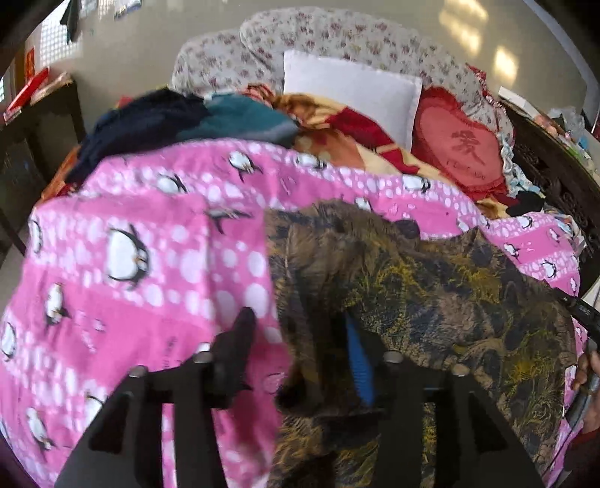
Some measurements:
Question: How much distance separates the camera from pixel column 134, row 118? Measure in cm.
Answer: ~25.4 centimeters

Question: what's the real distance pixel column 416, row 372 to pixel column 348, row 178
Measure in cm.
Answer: ~30.9 centimeters

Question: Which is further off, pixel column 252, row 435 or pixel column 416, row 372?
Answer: Pixel column 252, row 435

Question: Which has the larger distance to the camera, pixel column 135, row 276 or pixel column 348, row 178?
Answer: Pixel column 348, row 178

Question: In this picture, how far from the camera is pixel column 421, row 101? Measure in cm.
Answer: ~52.2 centimeters

